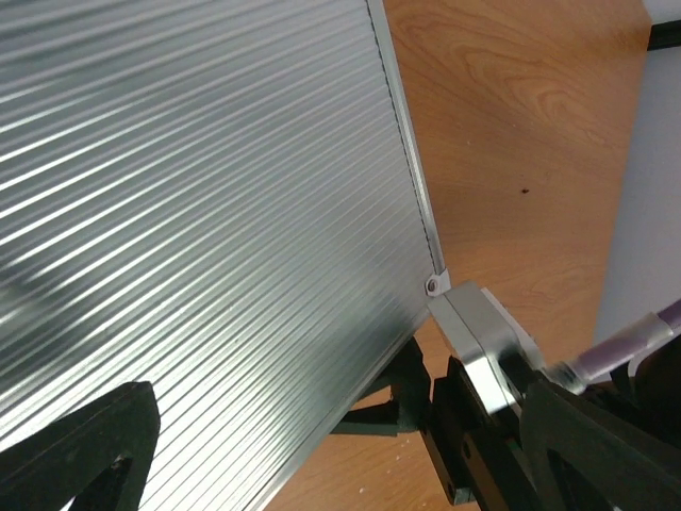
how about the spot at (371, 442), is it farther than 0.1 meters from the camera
yes
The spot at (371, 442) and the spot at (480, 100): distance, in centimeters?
Estimated: 27.4 centimeters.
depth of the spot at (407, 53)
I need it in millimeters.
I'd estimate 260 millimeters.
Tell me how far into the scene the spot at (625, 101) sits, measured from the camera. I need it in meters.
It's about 0.593 meters away.
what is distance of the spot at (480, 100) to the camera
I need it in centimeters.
About 32.7 centimeters.
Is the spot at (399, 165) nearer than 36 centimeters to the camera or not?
yes
